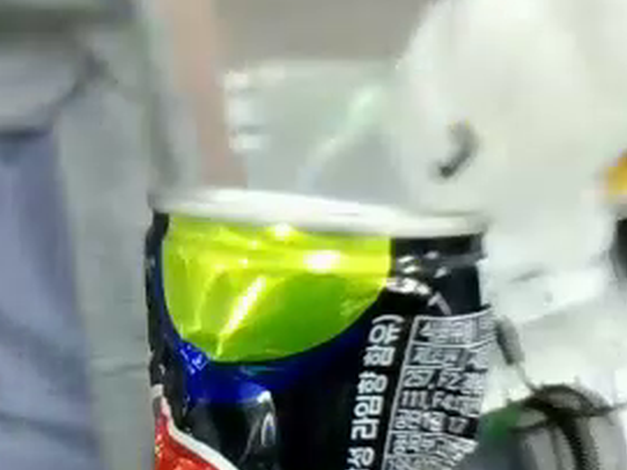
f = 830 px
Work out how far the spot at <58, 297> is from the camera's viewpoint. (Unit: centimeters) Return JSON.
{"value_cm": 28.1}
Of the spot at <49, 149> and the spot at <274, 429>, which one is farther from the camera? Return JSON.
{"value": "spot at <49, 149>"}
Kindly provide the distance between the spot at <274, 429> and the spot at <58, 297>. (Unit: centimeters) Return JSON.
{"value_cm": 19.5}
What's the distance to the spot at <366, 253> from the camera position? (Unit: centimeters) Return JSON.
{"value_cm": 10.5}
